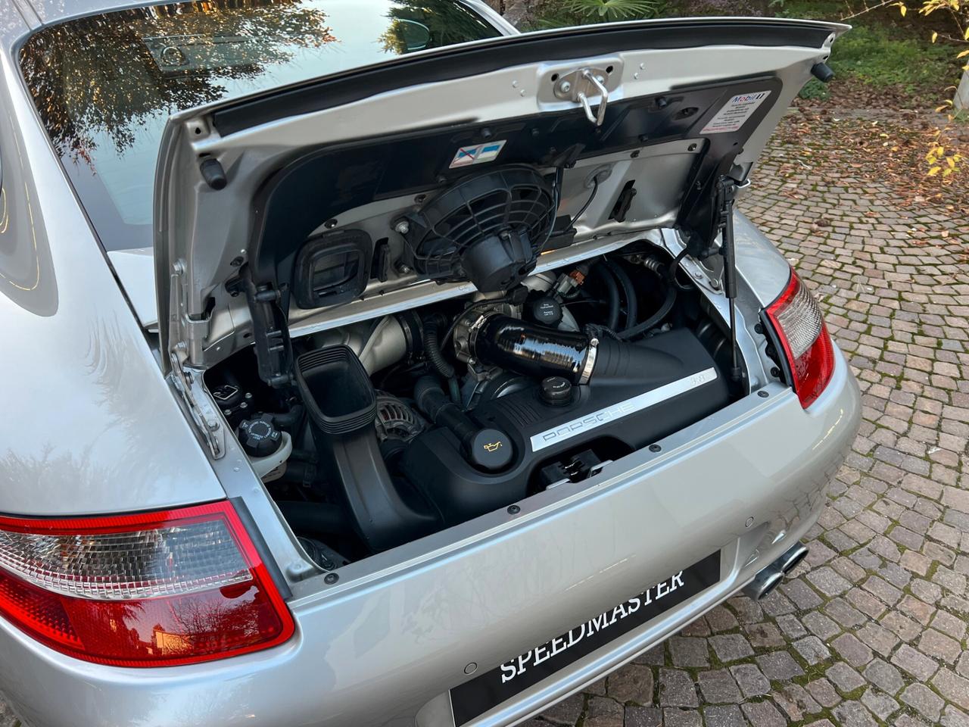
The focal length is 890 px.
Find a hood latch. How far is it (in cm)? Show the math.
Position in the image: (585, 90)
Endpoints: (569, 73), (605, 120)
Size in the image = √((605 - 569)² + (120 - 73)²) = 59 px
Physical size ≈ 7.6 cm
Distance = focal length · physical size / size in the image = 890 · 7.6 / 59 = 114.6 cm
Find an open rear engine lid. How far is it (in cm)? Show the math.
Position in the image: (456, 135)
Endpoints: (155, 241), (843, 28)
Size in the image = √((843 - 155)² + (241 - 28)²) = 720 px
Physical size ≈ 97.0 cm
Distance = focal length · physical size / size in the image = 890 · 97.0 / 720 = 119.9 cm
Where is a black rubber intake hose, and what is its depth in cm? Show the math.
Position in the image: (558, 352)
Endpoints: (473, 338), (651, 366)
Size in the image = √((651 - 473)² + (366 - 338)²) = 180 px
Physical size ≈ 32.0 cm
Distance = focal length · physical size / size in the image = 890 · 32.0 / 180 = 158.2 cm
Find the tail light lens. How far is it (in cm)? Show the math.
Position in the image: (803, 339)
Endpoints: (791, 270), (816, 398)
Size in the image = √((816 - 791)² + (398 - 270)²) = 130 px
Physical size ≈ 23.1 cm
Distance = focal length · physical size / size in the image = 890 · 23.1 / 130 = 158.1 cm
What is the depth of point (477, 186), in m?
1.29
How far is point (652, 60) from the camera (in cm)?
117.8
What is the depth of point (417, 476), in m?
1.45
